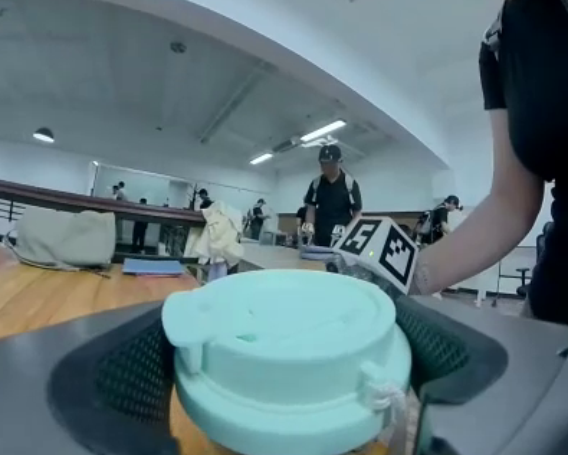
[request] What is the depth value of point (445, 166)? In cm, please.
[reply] About 283.8 cm.
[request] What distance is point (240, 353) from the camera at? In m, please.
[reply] Somewhere near 0.074 m.
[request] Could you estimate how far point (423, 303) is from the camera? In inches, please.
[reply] 3.5 in.
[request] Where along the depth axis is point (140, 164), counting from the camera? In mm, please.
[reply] Point (140, 164) sits about 4347 mm away.
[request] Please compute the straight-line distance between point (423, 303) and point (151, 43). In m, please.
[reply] I get 3.803 m.
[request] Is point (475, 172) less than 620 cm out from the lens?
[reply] Yes
